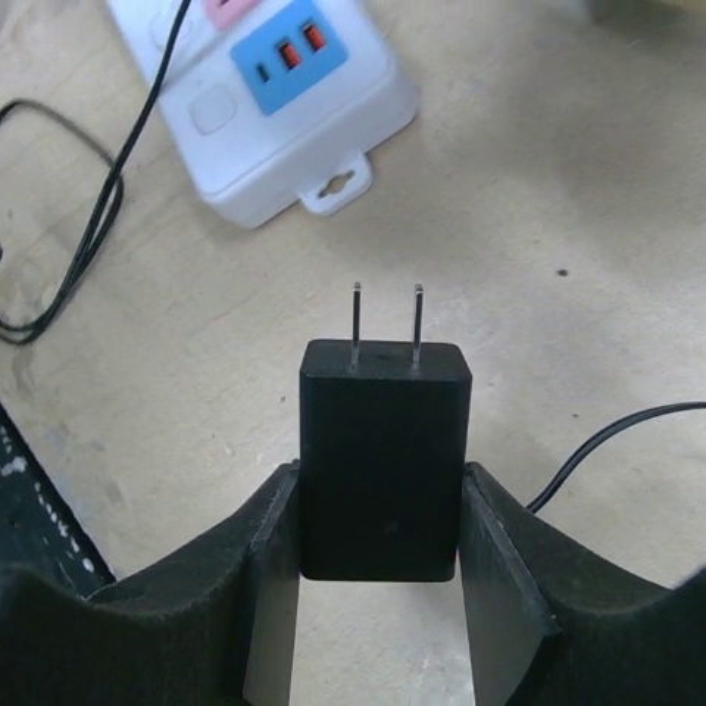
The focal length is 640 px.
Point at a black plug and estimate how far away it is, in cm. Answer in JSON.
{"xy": [386, 390], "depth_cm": 12.5}
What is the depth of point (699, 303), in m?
0.185
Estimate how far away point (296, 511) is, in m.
0.122
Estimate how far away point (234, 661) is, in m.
0.073
